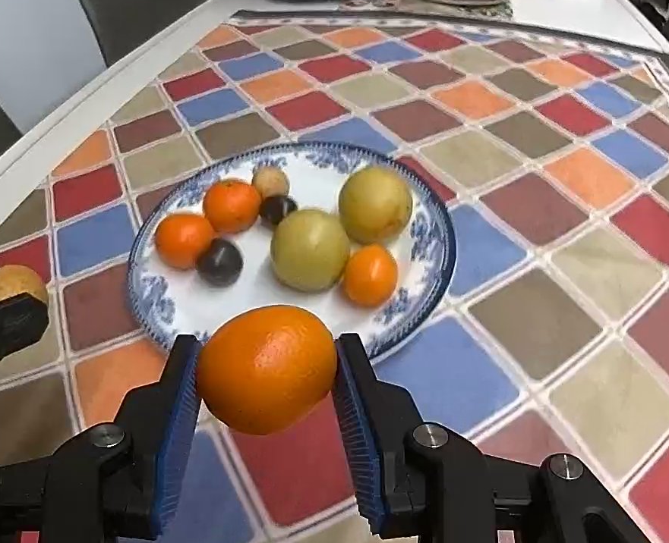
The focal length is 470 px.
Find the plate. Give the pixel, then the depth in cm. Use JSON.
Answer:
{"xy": [442, 265], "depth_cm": 28.0}

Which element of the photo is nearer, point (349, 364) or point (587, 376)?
point (349, 364)

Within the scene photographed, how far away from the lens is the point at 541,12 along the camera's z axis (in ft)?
2.107

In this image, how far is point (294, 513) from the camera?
7.89 inches

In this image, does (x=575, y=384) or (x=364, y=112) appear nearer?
(x=575, y=384)

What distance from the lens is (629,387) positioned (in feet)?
0.745

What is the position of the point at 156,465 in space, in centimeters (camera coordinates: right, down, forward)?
(-2.8, 3.3, 7.0)

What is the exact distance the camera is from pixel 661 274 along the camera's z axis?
0.277 m

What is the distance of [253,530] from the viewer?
194mm

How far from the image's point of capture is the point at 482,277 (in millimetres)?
290

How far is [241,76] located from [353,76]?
0.134 metres

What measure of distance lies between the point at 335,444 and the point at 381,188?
0.500 ft

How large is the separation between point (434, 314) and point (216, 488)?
15.5cm

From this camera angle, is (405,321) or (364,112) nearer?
(405,321)

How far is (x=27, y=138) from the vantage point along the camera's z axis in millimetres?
465

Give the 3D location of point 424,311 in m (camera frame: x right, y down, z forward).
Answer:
(0.050, 0.023, 0.258)

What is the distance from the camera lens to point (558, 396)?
0.756 ft

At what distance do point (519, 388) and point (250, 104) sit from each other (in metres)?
0.377
